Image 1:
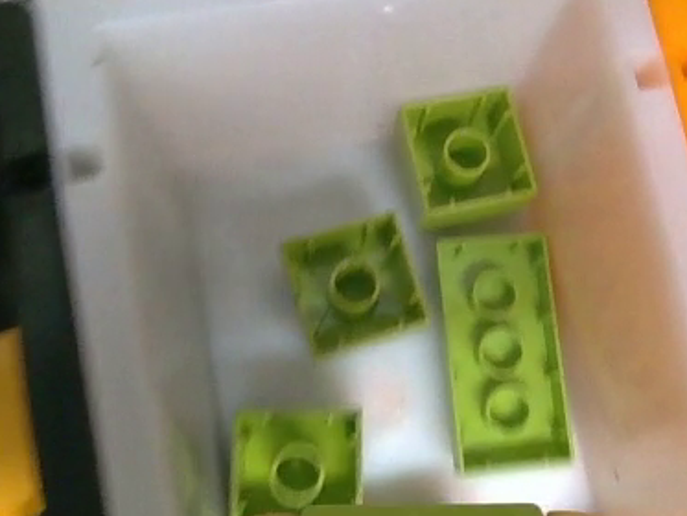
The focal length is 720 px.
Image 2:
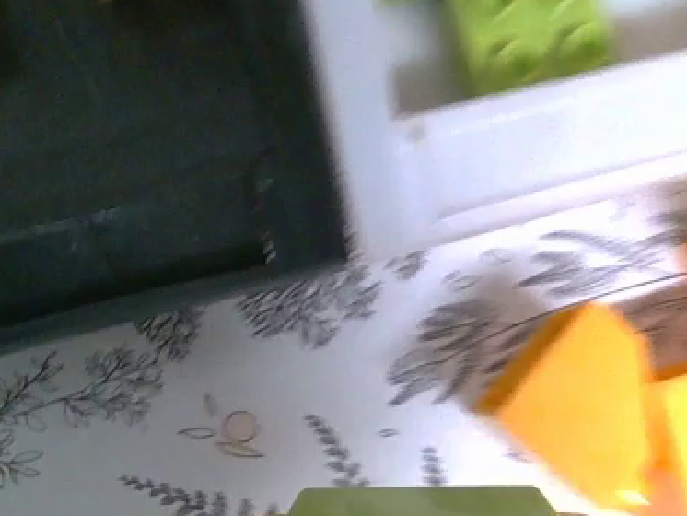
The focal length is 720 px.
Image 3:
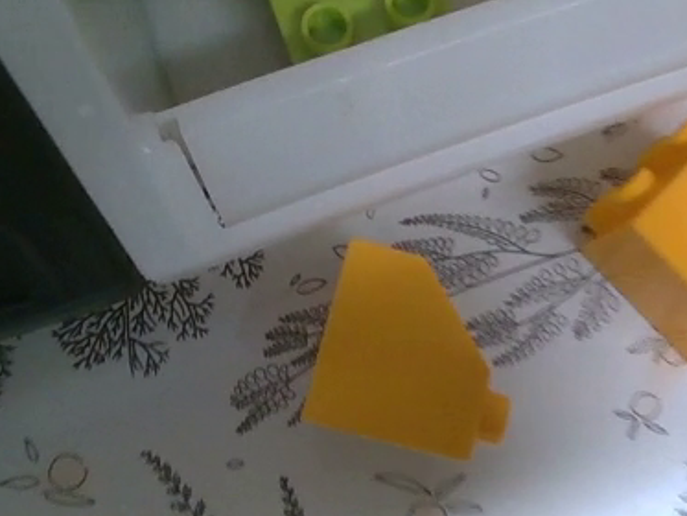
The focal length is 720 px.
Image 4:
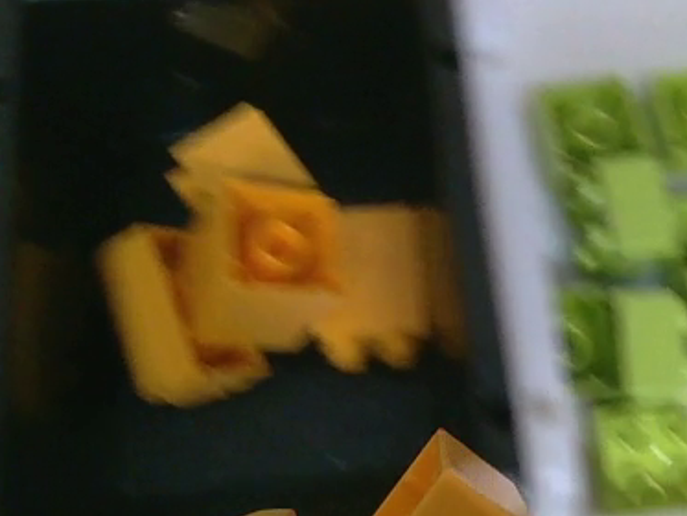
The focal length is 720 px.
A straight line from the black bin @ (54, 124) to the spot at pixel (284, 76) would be 6cm long.
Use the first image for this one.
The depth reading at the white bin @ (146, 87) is 16cm.
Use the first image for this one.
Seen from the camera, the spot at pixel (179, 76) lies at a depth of 16cm.
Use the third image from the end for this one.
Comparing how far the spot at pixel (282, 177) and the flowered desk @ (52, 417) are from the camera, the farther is the flowered desk @ (52, 417).
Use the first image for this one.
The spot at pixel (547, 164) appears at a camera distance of 19cm.
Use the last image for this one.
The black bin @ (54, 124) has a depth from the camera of 20cm.
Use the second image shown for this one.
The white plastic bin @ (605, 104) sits 13cm from the camera.
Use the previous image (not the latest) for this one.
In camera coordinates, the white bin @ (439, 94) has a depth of 11cm.
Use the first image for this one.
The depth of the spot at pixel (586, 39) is 15cm.
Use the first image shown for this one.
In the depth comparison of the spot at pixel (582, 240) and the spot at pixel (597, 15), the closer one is the spot at pixel (597, 15).
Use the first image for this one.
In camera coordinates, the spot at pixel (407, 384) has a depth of 20cm.
